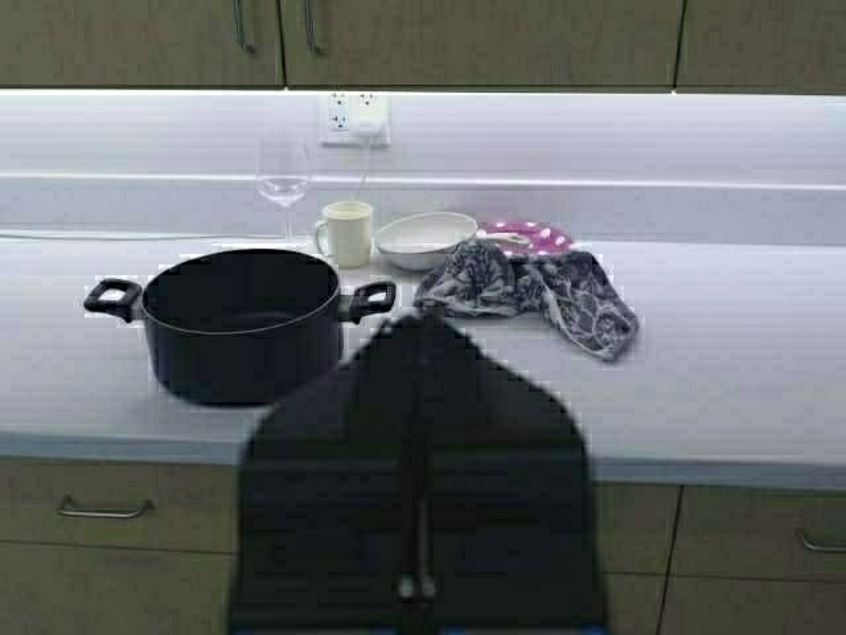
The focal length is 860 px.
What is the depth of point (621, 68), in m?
0.935
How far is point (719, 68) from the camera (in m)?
0.922
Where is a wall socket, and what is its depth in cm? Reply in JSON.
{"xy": [353, 117], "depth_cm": 129.7}
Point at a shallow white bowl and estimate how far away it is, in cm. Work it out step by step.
Location: (424, 238)
Opposite edges: (380, 253), (476, 229)
Size in pixels = sqrt((476 - 380)^2 + (253 - 229)^2) = 99 px
Real size: about 15.1 cm
Distance = focal length * real size / size in pixels = 860 * 15.1 / 99 = 131.2 cm
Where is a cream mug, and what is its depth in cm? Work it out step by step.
Location: (345, 233)
Opposite edges: (345, 200), (345, 267)
Size in pixels = 267 - 200 = 67 px
Real size: about 10.2 cm
Distance = focal length * real size / size in pixels = 860 * 10.2 / 67 = 130.9 cm
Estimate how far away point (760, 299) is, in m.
1.176
